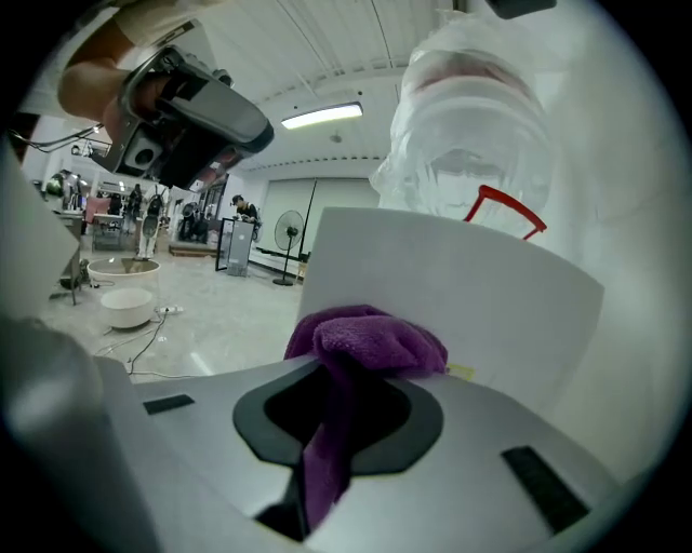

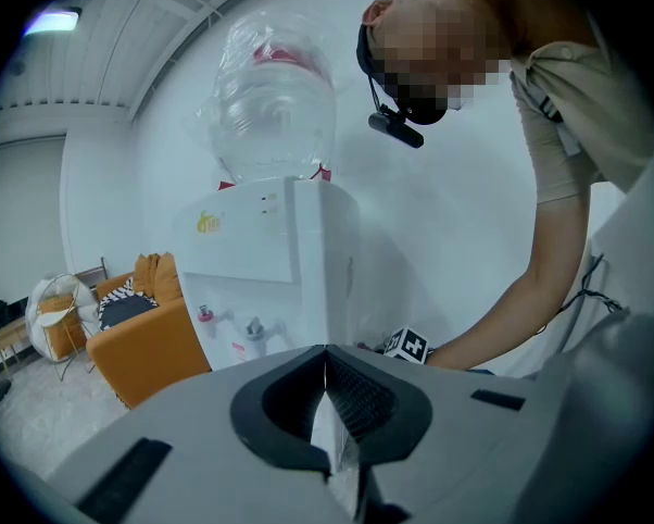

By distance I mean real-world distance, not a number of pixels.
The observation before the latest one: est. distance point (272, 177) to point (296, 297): 12.9 feet
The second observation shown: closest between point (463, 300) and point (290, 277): point (290, 277)
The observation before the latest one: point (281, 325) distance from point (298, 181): 13.3 feet
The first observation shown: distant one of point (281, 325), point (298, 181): point (298, 181)
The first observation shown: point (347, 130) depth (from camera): 7.5 feet
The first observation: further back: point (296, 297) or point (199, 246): point (199, 246)
